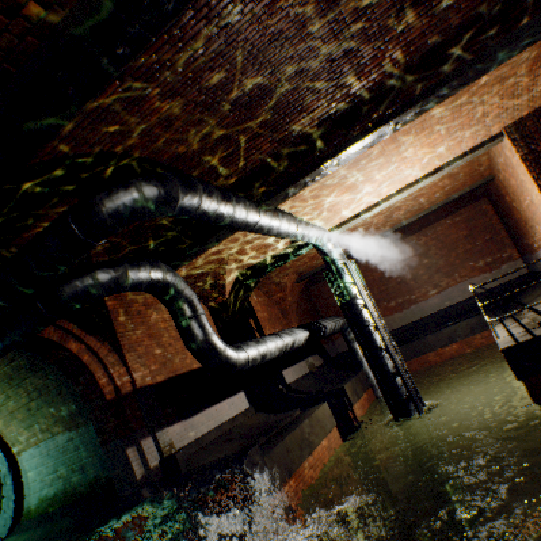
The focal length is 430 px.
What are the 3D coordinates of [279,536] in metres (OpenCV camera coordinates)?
(0.17, 4.90, 7.66)

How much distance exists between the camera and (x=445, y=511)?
11.0 meters

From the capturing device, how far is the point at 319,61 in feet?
18.7

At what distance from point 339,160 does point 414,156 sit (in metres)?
3.83

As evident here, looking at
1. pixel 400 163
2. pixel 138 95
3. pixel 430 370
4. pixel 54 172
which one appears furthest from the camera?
pixel 430 370

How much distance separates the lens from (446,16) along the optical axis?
19.3 ft

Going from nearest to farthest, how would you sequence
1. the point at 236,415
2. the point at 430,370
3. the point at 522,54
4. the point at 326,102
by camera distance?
the point at 326,102
the point at 522,54
the point at 236,415
the point at 430,370

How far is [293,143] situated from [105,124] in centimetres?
325

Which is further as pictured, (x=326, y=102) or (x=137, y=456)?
(x=137, y=456)

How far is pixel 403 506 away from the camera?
13.6 meters

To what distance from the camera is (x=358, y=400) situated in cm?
1475

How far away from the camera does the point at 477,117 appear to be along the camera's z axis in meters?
10.2

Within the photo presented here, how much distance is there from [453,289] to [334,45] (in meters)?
17.2

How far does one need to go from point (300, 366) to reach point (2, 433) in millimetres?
10680

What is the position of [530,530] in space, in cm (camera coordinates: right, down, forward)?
(668, 672, 1100)

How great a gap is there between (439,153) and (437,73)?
15.1ft

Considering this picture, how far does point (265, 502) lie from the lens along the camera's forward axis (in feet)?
25.0

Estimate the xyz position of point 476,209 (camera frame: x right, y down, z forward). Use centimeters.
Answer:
(926, -267, 2023)

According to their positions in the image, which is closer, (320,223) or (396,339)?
(320,223)

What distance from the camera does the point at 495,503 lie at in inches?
521

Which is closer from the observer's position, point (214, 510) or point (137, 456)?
point (214, 510)

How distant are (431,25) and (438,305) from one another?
16667 mm

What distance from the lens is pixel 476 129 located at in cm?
1064
